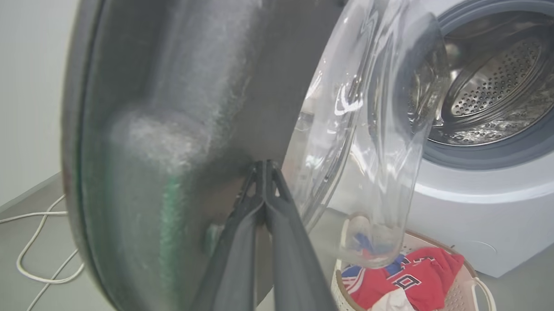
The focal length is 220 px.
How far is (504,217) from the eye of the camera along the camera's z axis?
49.4cm

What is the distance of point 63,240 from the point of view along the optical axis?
651mm

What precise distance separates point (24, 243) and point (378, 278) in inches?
40.19

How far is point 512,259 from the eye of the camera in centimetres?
54.8

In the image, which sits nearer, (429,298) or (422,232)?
(429,298)

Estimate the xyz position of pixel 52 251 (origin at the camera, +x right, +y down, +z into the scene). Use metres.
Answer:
(-0.667, 0.286, 0.621)

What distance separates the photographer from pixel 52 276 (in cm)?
56.6

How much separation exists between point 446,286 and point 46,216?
1.198m

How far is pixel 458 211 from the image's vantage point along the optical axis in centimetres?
53.5

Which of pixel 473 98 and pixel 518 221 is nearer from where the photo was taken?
pixel 518 221

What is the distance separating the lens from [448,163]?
499 mm

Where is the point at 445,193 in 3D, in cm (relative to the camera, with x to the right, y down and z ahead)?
(40.4, 9.2, 53.3)

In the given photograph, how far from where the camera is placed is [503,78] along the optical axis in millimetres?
609

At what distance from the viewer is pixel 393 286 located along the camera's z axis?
1.560ft

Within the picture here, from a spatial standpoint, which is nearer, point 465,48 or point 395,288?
point 395,288

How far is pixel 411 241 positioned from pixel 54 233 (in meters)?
1.056

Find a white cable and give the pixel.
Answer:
[31, 241]

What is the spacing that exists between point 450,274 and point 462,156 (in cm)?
26.9
